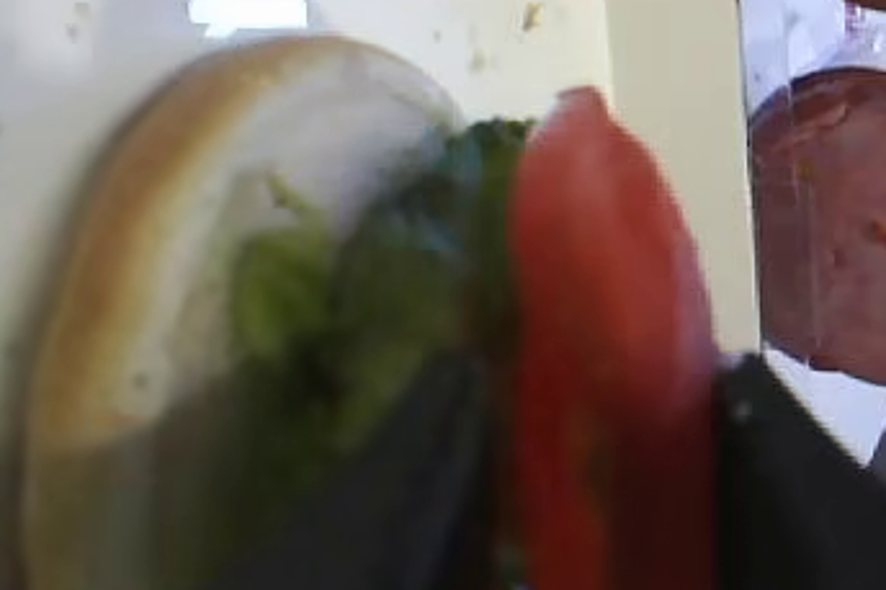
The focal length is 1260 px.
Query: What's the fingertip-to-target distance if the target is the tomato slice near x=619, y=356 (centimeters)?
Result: Around 2.0 cm, I'd say.
